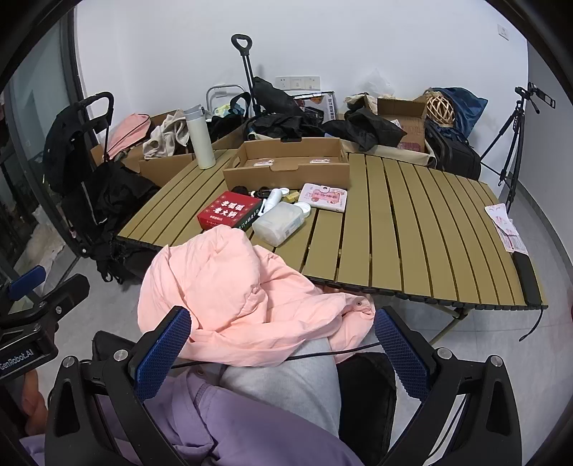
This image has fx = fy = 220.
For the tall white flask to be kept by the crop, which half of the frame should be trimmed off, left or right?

Right.

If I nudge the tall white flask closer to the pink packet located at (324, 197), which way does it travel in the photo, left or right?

Right.

